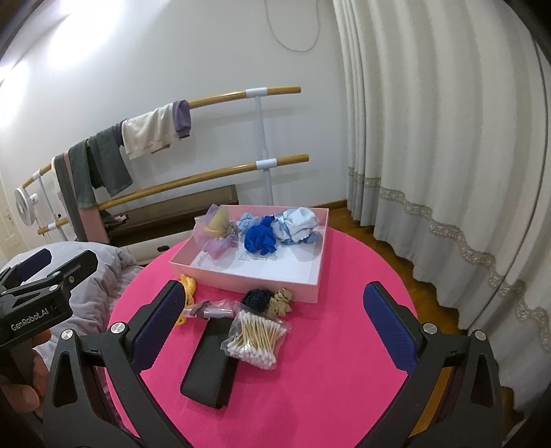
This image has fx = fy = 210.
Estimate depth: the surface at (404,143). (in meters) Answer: 1.030 m
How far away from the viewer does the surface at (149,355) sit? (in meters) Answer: 0.064 m
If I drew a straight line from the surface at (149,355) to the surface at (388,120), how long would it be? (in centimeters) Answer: 137.9 cm
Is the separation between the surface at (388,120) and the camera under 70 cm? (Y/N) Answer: N
